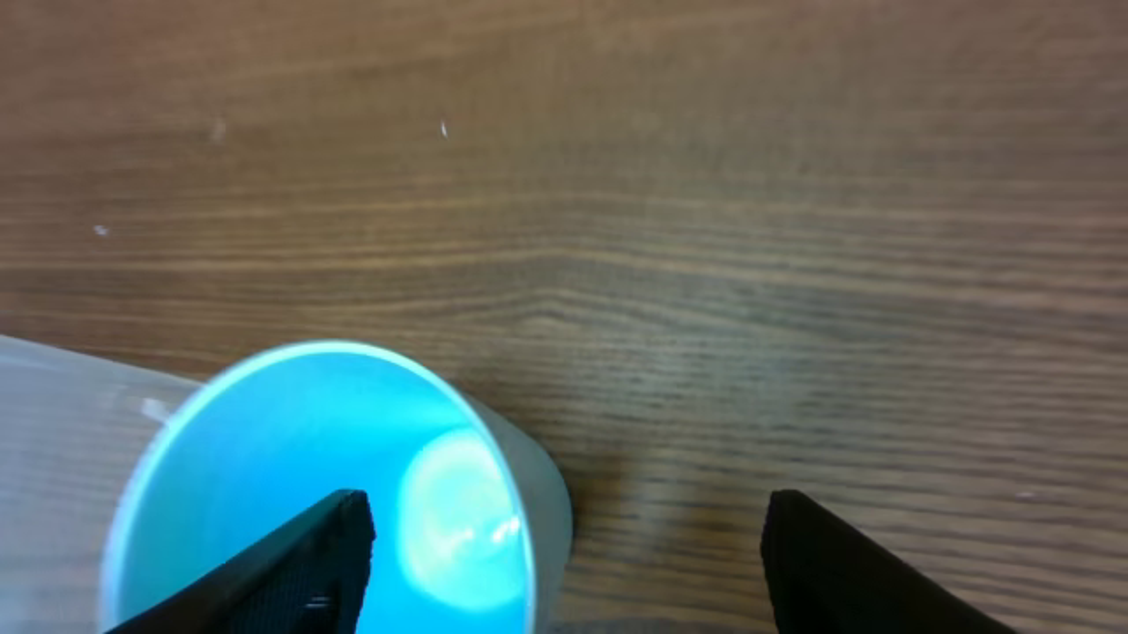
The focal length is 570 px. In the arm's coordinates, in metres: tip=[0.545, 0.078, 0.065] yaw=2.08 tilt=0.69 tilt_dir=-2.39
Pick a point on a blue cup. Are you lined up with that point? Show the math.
Blue cup: pixel (326, 416)
Where the gripper would land, going straight down: (607, 495)
Gap right in the picture ~ -0.056 m
Gap up in the picture ~ 0.019 m
Picture right, in the arm's axes = (cos(yaw), sin(yaw)) = (cos(2.08), sin(2.08)) = (-0.487, 0.873)
Picture up, in the arm's axes = (-sin(yaw), cos(yaw)) = (-0.873, -0.487)
Move = gap right * picture right + gap up * picture up = -0.056 * (-0.487, 0.873) + 0.019 * (-0.873, -0.487) = (0.011, -0.058) m
Goal = tip + move = (0.545, 0.078) + (0.011, -0.058) = (0.556, 0.020) m
Distance to move = sqrt(0.011**2 + (-0.058)**2) = 0.059 m
Lined up (within 0.02 m)? 0.059 >= 0.02, so no
